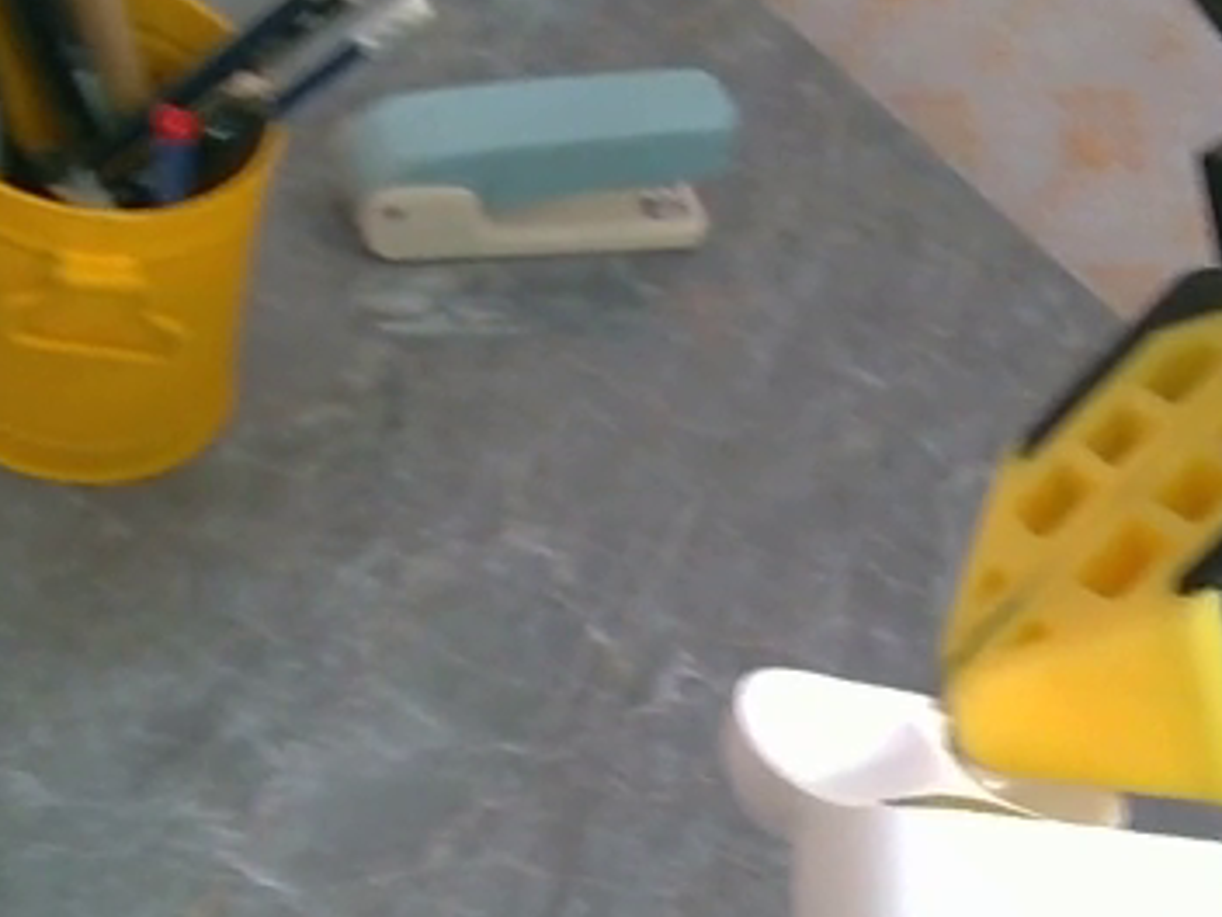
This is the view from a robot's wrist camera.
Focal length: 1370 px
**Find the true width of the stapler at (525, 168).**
0.064 m

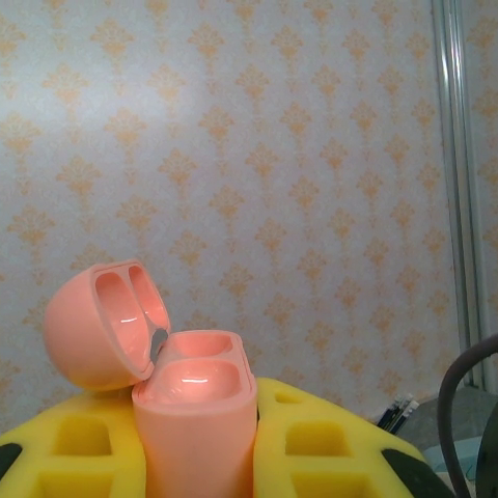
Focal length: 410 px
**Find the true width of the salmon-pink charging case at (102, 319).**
0.023 m

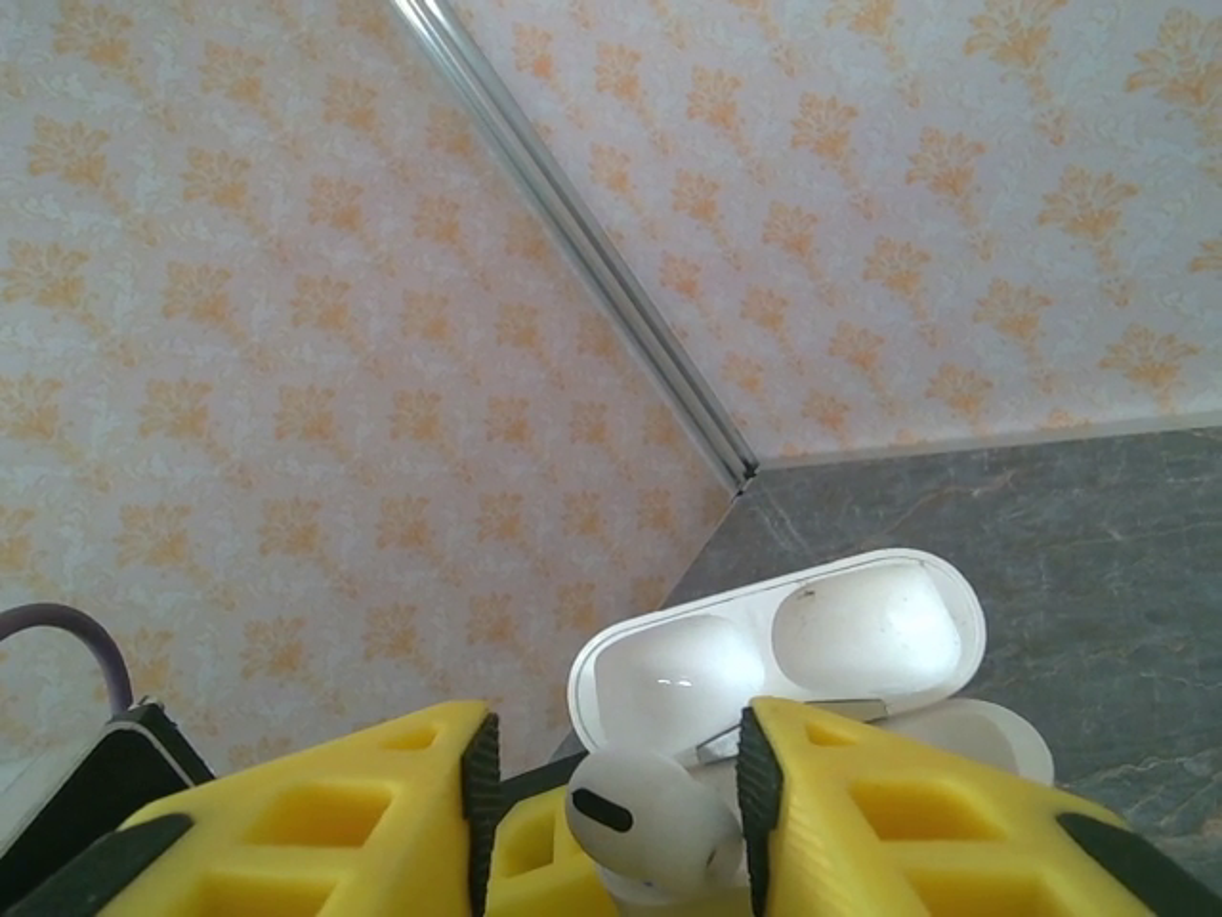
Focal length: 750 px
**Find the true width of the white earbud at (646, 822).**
0.014 m

